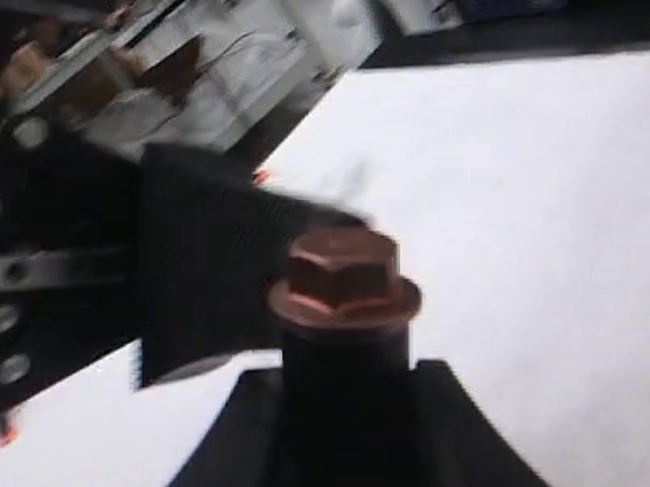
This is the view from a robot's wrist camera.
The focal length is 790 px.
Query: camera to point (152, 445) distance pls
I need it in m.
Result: 0.639
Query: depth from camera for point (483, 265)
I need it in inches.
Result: 21.6
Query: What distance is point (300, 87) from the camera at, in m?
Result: 2.699
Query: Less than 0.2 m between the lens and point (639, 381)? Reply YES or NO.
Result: NO
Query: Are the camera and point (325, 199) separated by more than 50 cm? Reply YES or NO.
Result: YES
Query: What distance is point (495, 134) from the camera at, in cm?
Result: 67.0
